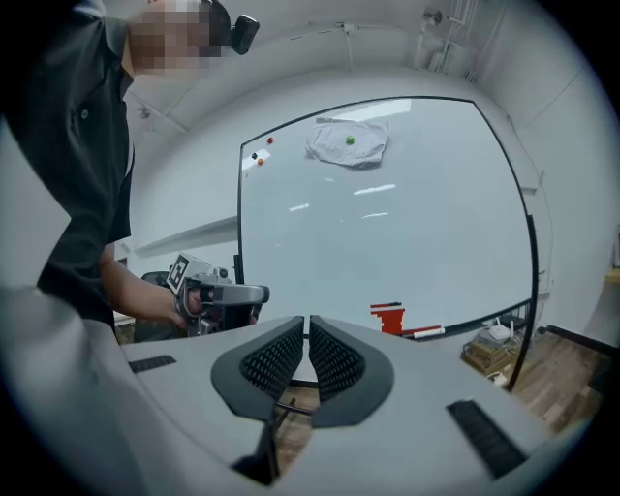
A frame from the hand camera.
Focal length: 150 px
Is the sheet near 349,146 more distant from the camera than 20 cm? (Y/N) Y.
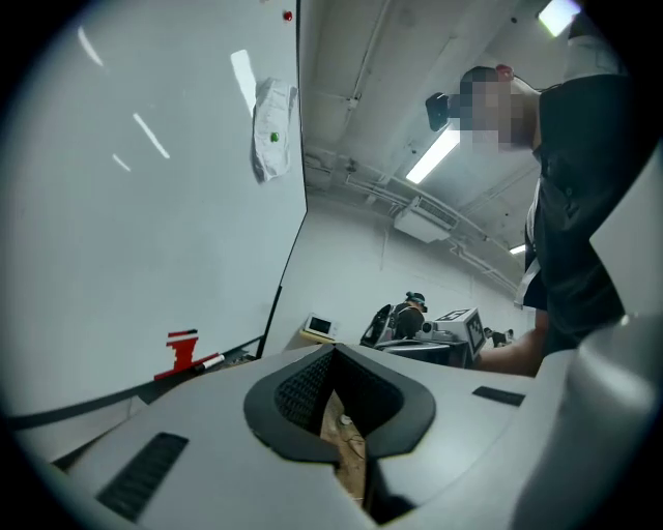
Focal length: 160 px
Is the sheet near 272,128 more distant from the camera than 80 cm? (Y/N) N.
